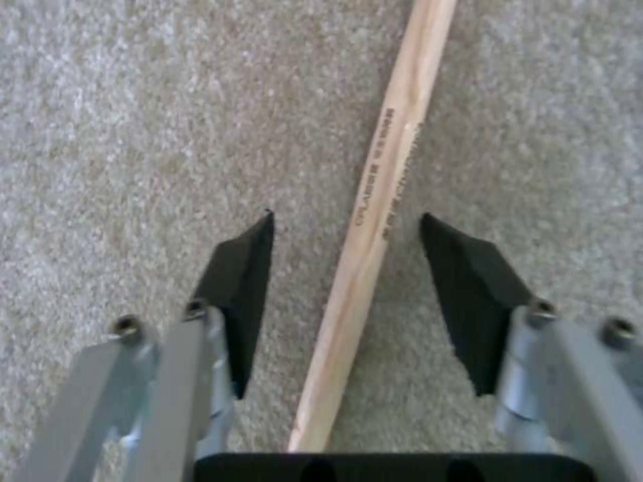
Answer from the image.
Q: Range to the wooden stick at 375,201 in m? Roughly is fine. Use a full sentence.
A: The wooden stick at 375,201 sits 0.11 metres from the camera.
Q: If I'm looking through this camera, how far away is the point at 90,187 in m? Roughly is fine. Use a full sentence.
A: The image puts the point at 90,187 at a depth of 0.15 metres.
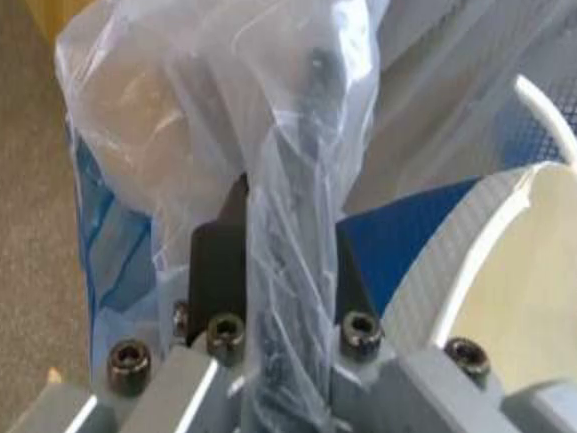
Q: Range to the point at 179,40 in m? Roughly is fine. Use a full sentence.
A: The point at 179,40 sits 0.14 metres from the camera.
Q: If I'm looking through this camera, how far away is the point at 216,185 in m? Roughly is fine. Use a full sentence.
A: The image puts the point at 216,185 at a depth of 0.14 metres.
